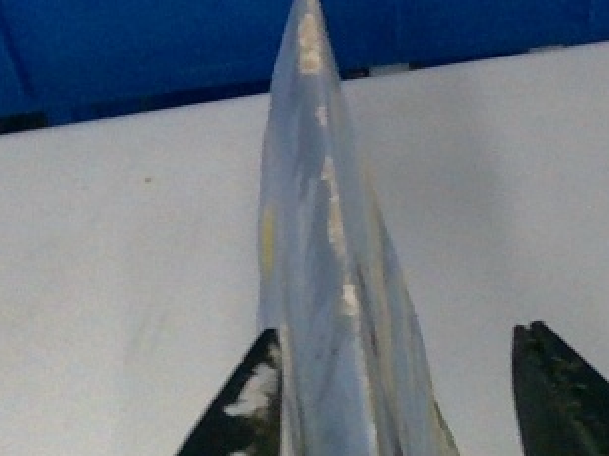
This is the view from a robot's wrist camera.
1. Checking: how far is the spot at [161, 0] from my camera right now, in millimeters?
357 mm
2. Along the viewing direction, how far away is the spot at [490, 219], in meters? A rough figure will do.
0.28 m
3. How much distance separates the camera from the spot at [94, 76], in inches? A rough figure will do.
15 in
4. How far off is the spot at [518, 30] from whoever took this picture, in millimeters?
385 mm
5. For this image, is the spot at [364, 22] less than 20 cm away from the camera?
Nope
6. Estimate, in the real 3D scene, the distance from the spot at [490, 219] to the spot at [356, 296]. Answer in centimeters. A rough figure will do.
19 cm
